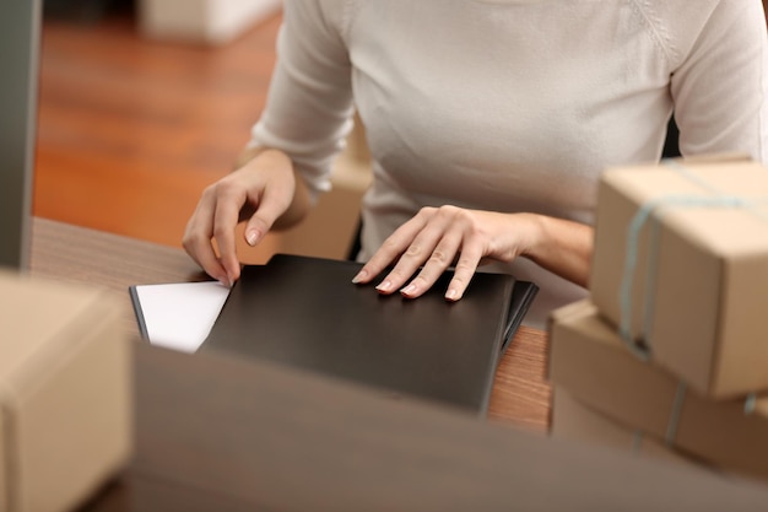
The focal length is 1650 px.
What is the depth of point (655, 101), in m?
1.638
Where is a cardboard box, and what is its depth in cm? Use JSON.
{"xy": [607, 431], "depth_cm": 115.5}
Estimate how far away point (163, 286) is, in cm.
146.7
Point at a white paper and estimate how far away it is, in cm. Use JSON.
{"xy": [180, 312], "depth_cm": 142.7}
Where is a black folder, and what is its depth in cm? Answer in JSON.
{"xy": [374, 328], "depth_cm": 137.4}
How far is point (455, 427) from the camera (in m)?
0.982
